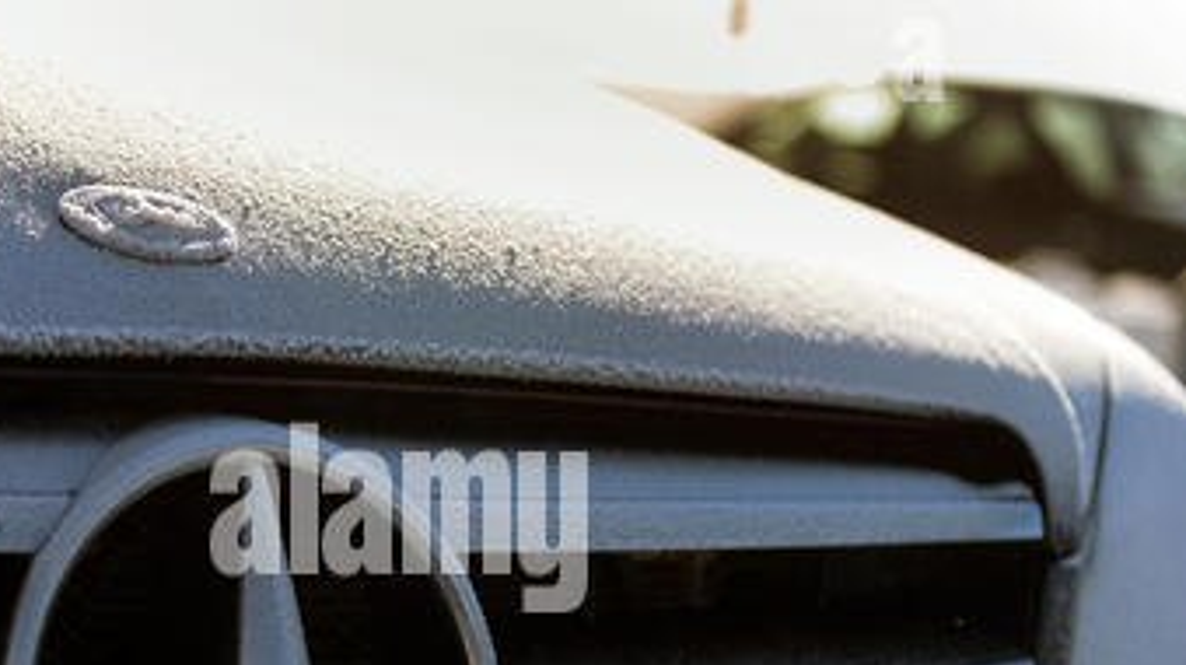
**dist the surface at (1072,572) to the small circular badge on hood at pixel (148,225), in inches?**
roughly 16.1 in

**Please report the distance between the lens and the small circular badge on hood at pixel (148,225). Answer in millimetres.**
roughly 852 mm

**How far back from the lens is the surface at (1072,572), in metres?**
roughly 1.056 m

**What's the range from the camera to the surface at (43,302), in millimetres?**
roughly 819 mm

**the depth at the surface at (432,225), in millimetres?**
roughly 909 mm

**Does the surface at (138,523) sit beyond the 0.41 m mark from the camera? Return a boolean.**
true

